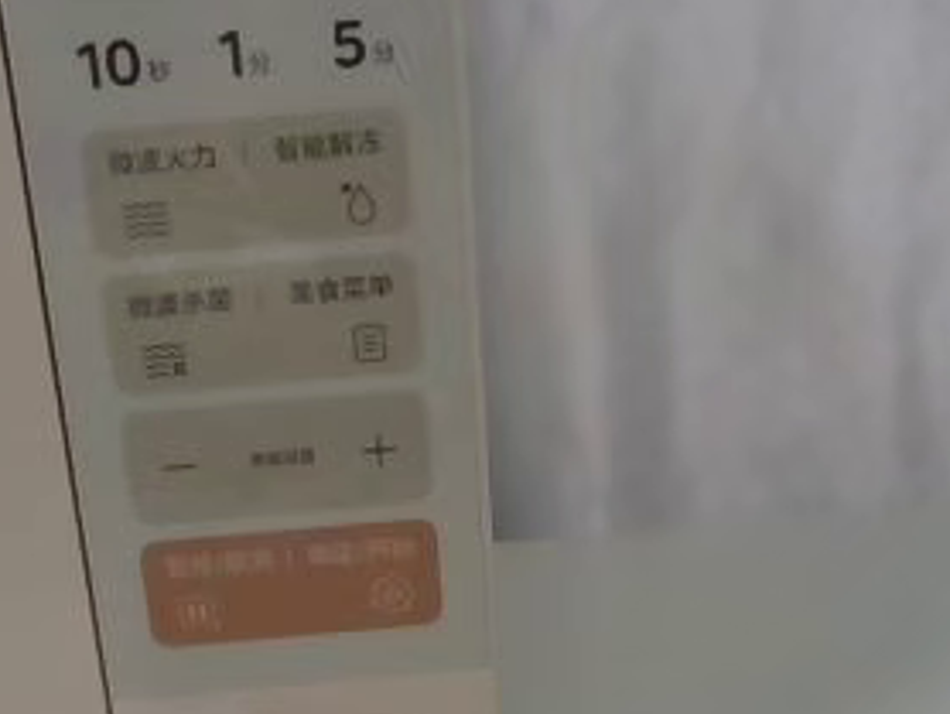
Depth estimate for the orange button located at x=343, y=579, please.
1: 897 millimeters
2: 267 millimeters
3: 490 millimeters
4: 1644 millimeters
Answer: 2: 267 millimeters
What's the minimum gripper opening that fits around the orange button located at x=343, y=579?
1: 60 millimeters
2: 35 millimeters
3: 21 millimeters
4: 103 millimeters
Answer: 3: 21 millimeters
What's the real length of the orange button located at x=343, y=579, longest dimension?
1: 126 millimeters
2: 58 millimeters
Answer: 2: 58 millimeters
